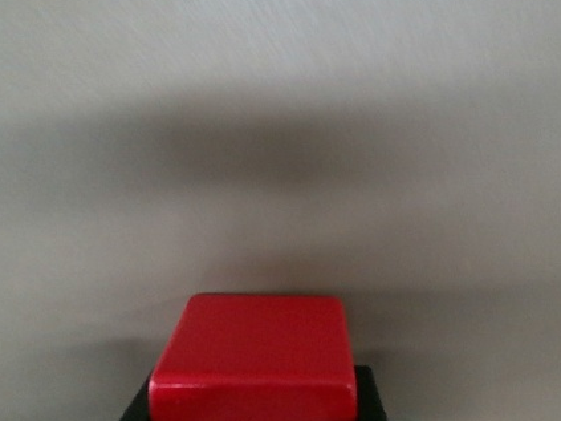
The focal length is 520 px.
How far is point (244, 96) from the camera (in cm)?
14.8
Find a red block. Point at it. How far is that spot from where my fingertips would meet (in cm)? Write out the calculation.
Where the fingertips would meet: at (261, 393), depth ≈ 16.4 cm
Red block: at (252, 392), depth ≈ 11.6 cm
Forward = object depth - fingertip depth = 11.6 - 16.4 = -4.8 cm
Right of the fingertips ≈ 0.1 cm
Down from the fingertips ≈ -1.8 cm
Total distance = sqrt(forward^2 + right^2 + down^2) = sqrt((-4.8)^2 + 0.1^2 + (-1.8)^2) = 5.1 cm
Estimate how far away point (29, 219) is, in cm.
15.6
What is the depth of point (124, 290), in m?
0.16
